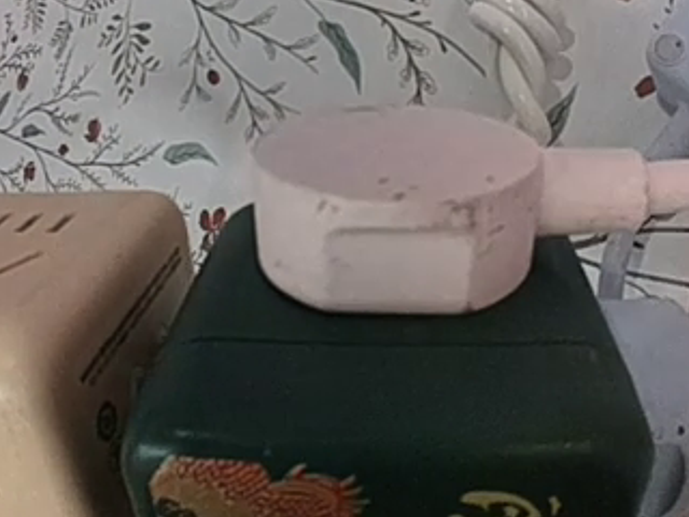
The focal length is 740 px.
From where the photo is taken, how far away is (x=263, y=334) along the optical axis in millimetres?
81

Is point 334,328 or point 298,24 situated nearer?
point 334,328

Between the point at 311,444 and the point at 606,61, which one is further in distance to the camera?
the point at 606,61

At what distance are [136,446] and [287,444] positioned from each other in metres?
0.016

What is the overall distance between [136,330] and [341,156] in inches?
1.63

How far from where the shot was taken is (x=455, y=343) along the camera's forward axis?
0.079 m

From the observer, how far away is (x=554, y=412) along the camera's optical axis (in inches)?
2.71

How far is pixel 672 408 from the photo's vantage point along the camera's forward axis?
0.342 feet

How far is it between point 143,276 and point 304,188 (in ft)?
0.130

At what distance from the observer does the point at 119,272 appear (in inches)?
4.00

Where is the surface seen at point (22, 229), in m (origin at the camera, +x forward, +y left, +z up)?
(0.111, 0.052, 0.004)

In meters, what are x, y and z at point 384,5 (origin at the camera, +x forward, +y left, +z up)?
(0.254, -0.014, 0.091)

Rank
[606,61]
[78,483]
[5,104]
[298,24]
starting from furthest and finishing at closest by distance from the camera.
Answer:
[5,104]
[298,24]
[606,61]
[78,483]

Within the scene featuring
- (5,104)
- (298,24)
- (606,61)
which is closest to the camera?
(606,61)

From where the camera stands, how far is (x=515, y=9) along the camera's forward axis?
7.67 inches

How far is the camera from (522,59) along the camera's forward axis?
194mm

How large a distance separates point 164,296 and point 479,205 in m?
0.058

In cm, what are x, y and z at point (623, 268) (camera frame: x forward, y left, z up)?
(19.1, -7.6, -0.4)

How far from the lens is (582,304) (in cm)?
8.4

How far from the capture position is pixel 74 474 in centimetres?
8.8

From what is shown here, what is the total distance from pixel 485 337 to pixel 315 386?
2.0cm

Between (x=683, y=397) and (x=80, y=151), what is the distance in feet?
1.011

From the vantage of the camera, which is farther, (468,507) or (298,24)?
(298,24)
